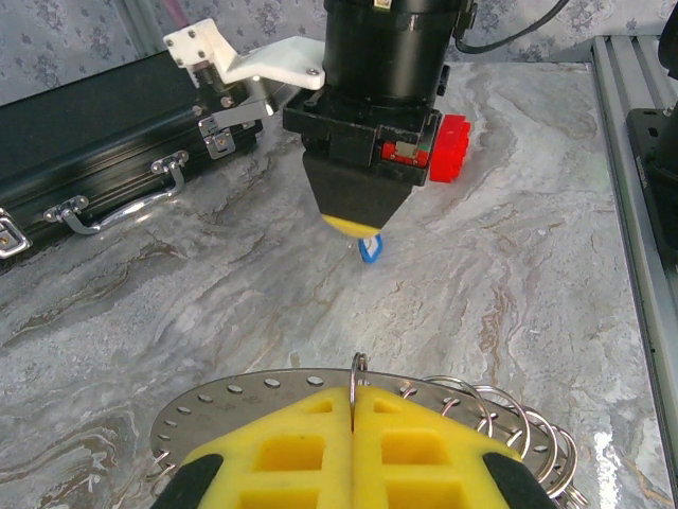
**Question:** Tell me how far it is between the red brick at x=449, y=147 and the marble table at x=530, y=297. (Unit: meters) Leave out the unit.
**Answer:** 0.15

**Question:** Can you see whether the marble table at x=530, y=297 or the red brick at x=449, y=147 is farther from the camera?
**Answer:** red brick

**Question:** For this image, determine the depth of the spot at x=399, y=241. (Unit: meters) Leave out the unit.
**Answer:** 0.32

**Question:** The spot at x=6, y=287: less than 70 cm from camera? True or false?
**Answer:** true

